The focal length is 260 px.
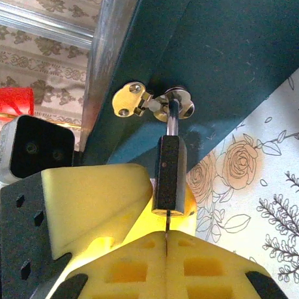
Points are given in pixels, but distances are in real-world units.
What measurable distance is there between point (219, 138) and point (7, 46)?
0.727 m

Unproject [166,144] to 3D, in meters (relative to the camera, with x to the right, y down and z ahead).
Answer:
(0.007, -0.002, 0.097)

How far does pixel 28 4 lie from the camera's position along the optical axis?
65.7 centimetres

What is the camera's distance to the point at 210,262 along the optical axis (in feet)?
0.230

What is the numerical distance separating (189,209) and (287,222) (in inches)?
1.61

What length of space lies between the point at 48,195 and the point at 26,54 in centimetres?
72.3

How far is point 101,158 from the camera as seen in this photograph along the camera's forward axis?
0.154m

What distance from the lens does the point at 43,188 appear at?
0.096 meters

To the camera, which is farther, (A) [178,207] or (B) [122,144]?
(B) [122,144]

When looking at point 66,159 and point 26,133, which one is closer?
point 26,133

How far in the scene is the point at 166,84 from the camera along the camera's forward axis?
0.102 metres

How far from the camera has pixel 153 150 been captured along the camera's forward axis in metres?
0.151

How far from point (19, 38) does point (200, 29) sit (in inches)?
29.85

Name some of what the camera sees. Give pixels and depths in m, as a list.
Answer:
- thin key [168, 221]: 0.093 m
- small dark padlock [169, 174]: 0.092 m
- brass hasp [148, 106]: 0.107 m
- blue tin [246, 43]: 0.090 m

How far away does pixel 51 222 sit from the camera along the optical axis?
87 millimetres

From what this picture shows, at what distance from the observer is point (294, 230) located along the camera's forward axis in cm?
9.7

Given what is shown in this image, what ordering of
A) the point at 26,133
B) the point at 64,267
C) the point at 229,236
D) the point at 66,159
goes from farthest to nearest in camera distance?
the point at 66,159 → the point at 26,133 → the point at 229,236 → the point at 64,267

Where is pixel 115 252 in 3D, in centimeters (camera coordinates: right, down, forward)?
(-1.0, 3.0, 7.5)
